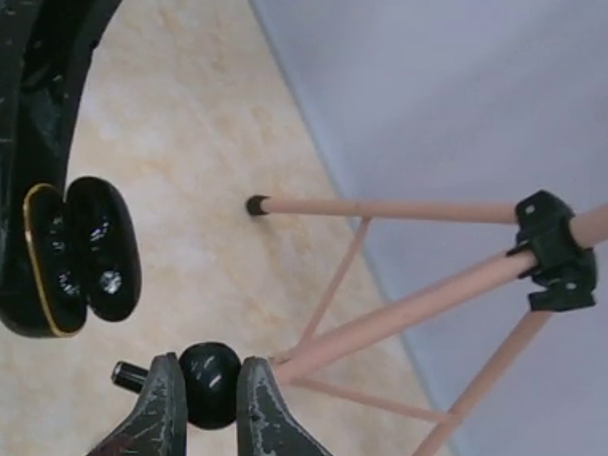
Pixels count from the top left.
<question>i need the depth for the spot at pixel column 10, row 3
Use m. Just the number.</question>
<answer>0.181</answer>
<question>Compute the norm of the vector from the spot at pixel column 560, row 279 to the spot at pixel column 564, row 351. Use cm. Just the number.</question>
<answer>29.7</answer>
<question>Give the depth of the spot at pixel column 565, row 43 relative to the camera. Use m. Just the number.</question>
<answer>0.629</answer>
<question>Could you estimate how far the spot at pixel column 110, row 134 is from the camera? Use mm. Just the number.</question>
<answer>594</answer>
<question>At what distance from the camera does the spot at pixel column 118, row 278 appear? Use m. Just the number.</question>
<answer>0.240</answer>
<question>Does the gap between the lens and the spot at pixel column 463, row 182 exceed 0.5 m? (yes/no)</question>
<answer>yes</answer>
